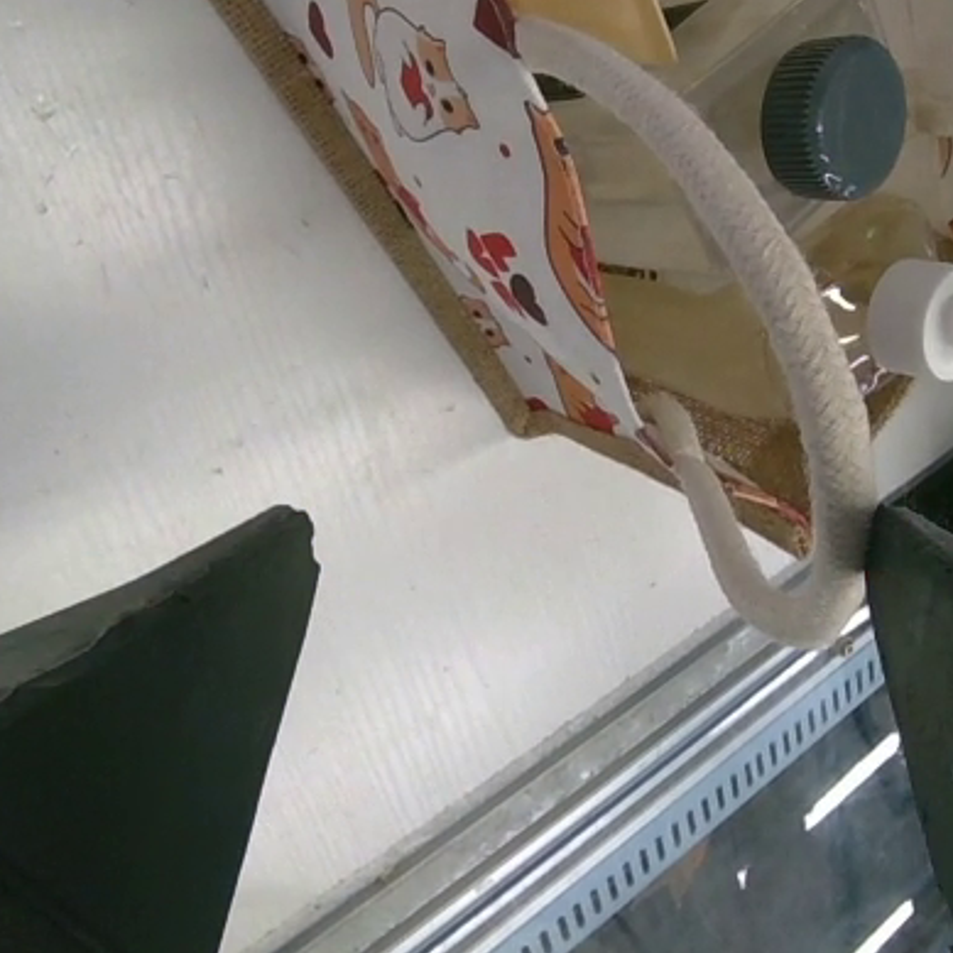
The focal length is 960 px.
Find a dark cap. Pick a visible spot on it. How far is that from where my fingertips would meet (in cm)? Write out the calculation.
Where the fingertips would meet: at (591, 520), depth ≈ 14.9 cm
Dark cap: at (831, 113), depth ≈ 20.2 cm
Ahead = object depth - fingertip depth = 20.2 - 14.9 = 5.3 cm
Right of the fingertips ≈ 5.1 cm
Down from the fingertips ≈ -7.9 cm
Total distance = √(ahead² + right² + down²) = √(5.3² + 5.1² + (-7.9)²) = 10.8 cm
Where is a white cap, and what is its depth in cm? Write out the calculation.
Pixel: (949, 322)
Edge pixels: (934, 378), (950, 264)
Apparent size = √((950 - 934)² + (378 - 264)²) = 115 px
True size ≈ 2.9 cm
Distance = focal length × true size / apparent size = 960 × 2.9 / 115 = 24.2 cm
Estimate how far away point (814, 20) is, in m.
0.22
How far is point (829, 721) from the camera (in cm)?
56.9
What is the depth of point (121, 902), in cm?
9.1
